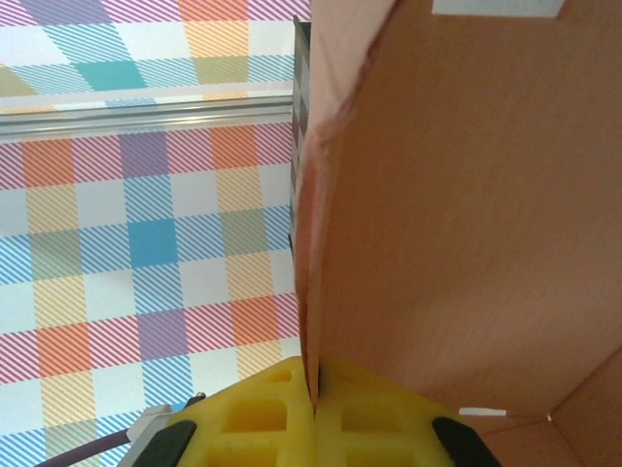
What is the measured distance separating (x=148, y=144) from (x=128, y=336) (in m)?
0.37

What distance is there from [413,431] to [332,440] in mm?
13

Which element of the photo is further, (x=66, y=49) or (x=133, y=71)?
(x=133, y=71)

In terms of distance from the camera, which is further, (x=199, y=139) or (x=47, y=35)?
(x=199, y=139)

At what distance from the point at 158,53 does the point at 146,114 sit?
18.7cm

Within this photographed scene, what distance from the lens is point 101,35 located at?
20.18 inches

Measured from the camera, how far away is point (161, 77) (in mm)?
637

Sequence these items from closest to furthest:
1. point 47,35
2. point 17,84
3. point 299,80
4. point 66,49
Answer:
point 299,80, point 47,35, point 66,49, point 17,84

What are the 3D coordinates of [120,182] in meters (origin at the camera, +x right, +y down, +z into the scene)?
(-0.360, -0.101, 0.734)

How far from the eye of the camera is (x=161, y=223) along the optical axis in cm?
73.8

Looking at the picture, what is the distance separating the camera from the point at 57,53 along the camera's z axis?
1.775ft

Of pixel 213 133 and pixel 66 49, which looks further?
pixel 213 133

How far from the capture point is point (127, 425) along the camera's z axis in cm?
69.2

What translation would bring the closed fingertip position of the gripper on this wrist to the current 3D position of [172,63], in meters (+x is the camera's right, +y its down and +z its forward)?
(-0.214, -0.306, 0.509)

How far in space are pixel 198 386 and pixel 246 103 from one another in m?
0.56

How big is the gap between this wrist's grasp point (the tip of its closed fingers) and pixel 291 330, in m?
0.68

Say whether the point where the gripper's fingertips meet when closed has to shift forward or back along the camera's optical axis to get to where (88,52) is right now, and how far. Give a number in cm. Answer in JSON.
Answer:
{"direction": "forward", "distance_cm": 45.2}

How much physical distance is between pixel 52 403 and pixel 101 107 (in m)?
0.55

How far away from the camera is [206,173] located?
0.76m

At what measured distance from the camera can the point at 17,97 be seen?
0.64 metres

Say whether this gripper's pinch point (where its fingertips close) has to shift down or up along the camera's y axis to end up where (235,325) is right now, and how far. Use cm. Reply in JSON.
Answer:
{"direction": "down", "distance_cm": 14.0}

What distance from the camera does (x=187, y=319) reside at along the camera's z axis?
0.73m

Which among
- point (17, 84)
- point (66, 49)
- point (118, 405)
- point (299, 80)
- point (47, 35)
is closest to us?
point (299, 80)

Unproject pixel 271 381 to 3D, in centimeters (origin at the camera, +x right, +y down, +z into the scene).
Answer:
(-0.7, 3.0, 7.7)

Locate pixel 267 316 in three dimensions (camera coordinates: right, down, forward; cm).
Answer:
(-7.6, 16.0, 74.7)

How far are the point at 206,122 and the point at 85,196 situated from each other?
27.2 centimetres

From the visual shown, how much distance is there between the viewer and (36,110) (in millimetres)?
688
